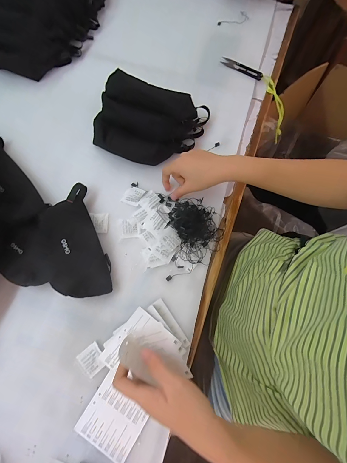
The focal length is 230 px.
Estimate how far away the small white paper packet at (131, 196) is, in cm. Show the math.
Edges: (138, 187), (128, 204)
True span: about 3.9 cm
Span in pixels = sqrt((138 - 128)^2 + (204 - 187)^2) = 20 px
Distance = focal length * true span / span in pixels = 230 * 3.9 / 20 = 44.9 cm
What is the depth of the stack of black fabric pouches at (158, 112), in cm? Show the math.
Edges: (101, 97), (203, 133)
True span: about 21.7 cm
Span in pixels = sqrt((203 - 101)^2 + (133 - 97)^2) = 108 px
Distance = focal length * true span / span in pixels = 230 * 21.7 / 108 = 46.2 cm
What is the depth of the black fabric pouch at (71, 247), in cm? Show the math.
Edges: (74, 184), (91, 297)
True span: about 20.3 cm
Span in pixels = sqrt((91 - 74)^2 + (297 - 184)^2) = 114 px
Distance = focal length * true span / span in pixels = 230 * 20.3 / 114 = 41.0 cm
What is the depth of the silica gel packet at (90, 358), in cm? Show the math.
Edges: (81, 369), (101, 351)
True span: about 4.5 cm
Span in pixels = sqrt((101 - 81)^2 + (369 - 351)^2) = 27 px
Distance = focal length * true span / span in pixels = 230 * 4.5 / 27 = 38.3 cm
